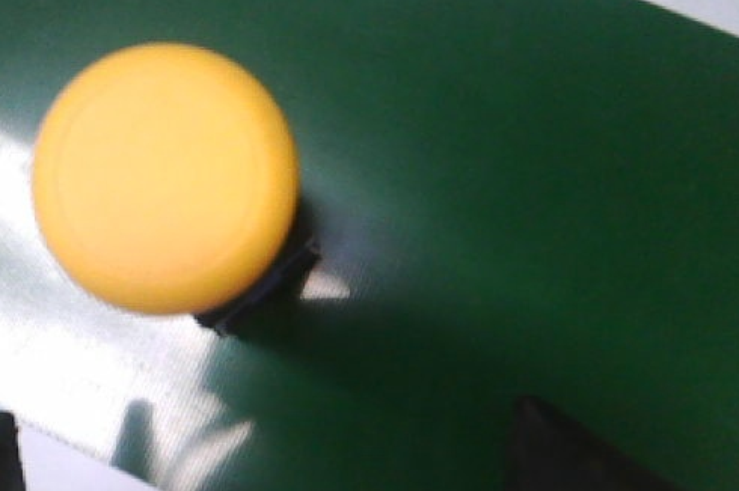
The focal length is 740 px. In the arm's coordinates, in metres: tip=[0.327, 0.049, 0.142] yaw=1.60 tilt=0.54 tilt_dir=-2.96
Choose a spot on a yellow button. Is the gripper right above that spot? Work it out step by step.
Yellow button: at (165, 167)
Where the gripper would land: (292, 439)
Error right in the image: about -0.009 m
Error up in the image: about 0.038 m
Image right, in the arm's axes = (cos(yaw), sin(yaw)) = (cos(1.60), sin(1.60)) = (-0.029, 1.000)
Image up, in the arm's axes = (-sin(yaw), cos(yaw)) = (-1.000, -0.029)
Move = error right * image right + error up * image up = -0.009 * (-0.029, 1.000) + 0.038 * (-1.000, -0.029) = (-0.038, -0.010) m
New position = tip + move = (0.327, 0.049) + (-0.038, -0.010) = (0.289, 0.039) m
Distance to move = sqrt((-0.038)^2 + (-0.010)^2) = 0.039 m
Lined up (within 0.02 m)? 0.039 >= 0.02, so no
